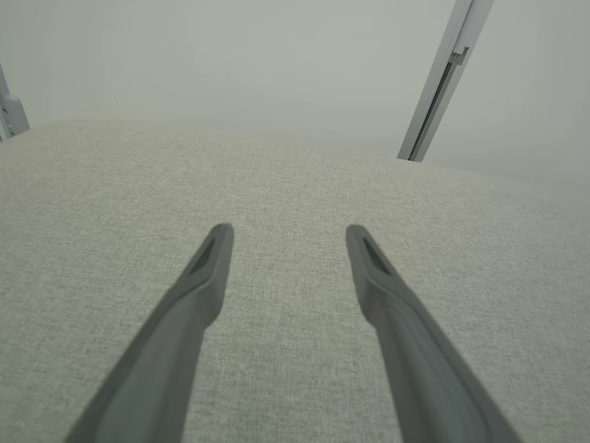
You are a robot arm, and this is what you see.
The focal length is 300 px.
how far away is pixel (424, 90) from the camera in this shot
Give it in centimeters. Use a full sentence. The distance between the camera and pixel (424, 90) comes out to 64.2 cm.
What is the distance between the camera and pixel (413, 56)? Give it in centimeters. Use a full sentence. Looking through the camera, pixel (413, 56) is about 60.3 cm away.
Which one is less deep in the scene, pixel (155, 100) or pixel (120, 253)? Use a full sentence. Comparing pixel (155, 100) with pixel (120, 253), the nearer to the camera is pixel (120, 253).
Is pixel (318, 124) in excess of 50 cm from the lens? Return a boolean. True
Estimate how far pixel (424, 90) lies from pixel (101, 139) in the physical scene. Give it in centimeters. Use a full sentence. The direct distance between pixel (101, 139) and pixel (424, 90) works out to 62.0 cm.
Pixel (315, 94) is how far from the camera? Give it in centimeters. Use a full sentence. From the viewpoint of this photo, pixel (315, 94) is 66.8 cm away.
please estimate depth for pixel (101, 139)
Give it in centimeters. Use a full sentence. The camera sees pixel (101, 139) at a depth of 35.8 cm.
